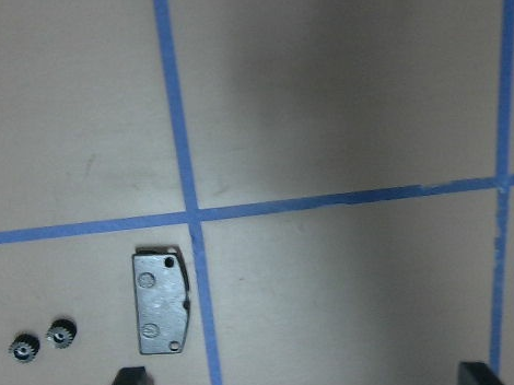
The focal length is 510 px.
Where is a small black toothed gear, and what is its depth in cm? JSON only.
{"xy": [24, 347], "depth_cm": 41.2}
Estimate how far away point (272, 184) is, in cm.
38.8
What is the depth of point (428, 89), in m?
0.371
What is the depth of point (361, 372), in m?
0.440
